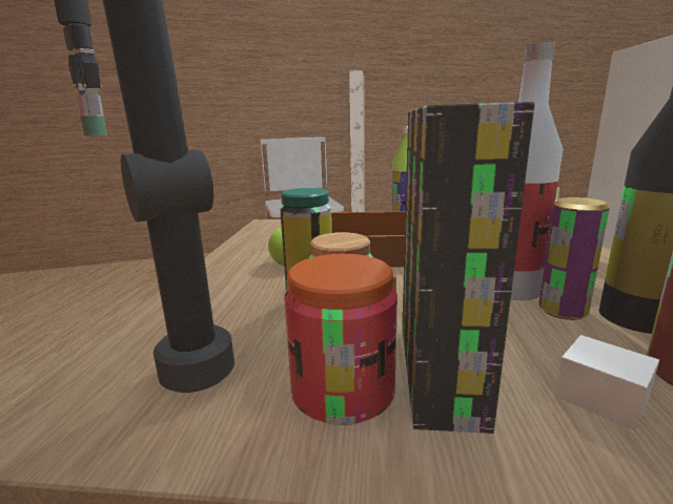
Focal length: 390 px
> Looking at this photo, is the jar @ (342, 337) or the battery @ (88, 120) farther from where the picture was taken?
The battery, it's more distant.
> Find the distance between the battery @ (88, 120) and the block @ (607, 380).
~74.0 centimeters
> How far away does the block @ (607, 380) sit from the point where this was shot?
It's 29.7 centimeters away.
